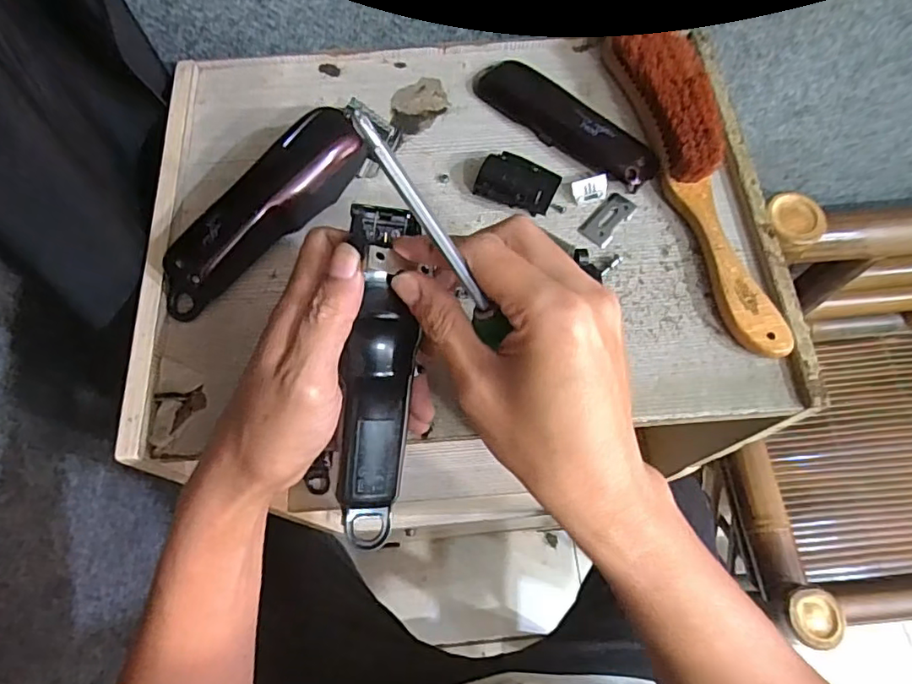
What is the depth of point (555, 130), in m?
0.386
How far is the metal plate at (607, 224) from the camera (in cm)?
37.2
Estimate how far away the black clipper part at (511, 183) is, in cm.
37.3
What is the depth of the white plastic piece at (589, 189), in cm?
37.6
